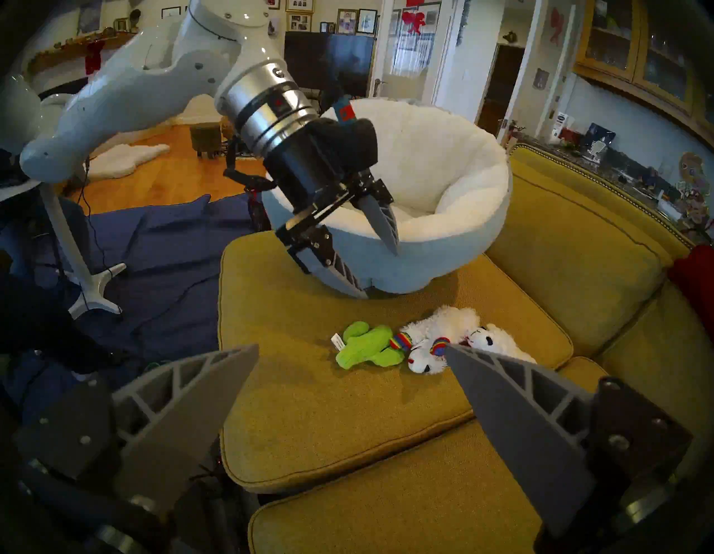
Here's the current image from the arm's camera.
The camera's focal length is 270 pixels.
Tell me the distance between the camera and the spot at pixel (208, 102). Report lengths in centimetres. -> 386.3 centimeters
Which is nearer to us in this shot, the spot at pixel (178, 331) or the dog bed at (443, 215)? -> the dog bed at (443, 215)
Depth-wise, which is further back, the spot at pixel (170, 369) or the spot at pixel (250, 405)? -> the spot at pixel (250, 405)
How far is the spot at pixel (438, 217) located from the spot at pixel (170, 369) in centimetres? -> 40.9 centimeters
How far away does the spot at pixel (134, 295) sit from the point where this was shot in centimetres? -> 128.5 centimeters
